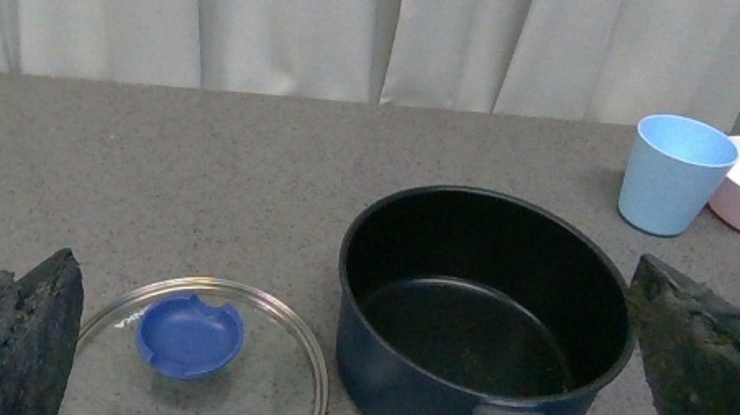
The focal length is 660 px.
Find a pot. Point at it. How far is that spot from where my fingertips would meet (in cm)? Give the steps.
Where the fingertips would meet: pixel (355, 274), depth ~ 10.2 cm
Pot: pixel (484, 320), depth ~ 45.2 cm
Ahead = object depth - fingertip depth = 45.2 - 10.2 = 35.0 cm
Right of the fingertips ~ 12.5 cm
Down from the fingertips ~ 9.6 cm
Straight-line distance = sqrt(ahead**2 + right**2 + down**2) = sqrt(35.0**2 + 12.5**2 + 9.6**2) = 38.4 cm
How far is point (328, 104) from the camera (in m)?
0.713
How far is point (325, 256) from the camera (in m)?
0.512
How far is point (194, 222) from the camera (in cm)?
53.6
